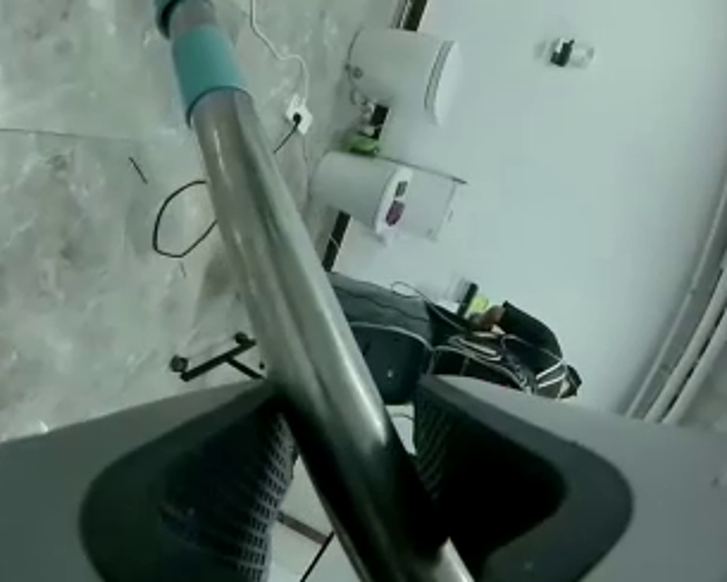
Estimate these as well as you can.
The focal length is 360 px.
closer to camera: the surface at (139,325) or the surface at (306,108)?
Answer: The surface at (139,325).
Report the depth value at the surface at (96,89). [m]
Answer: 0.52 m.
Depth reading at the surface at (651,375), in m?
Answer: 2.26 m.
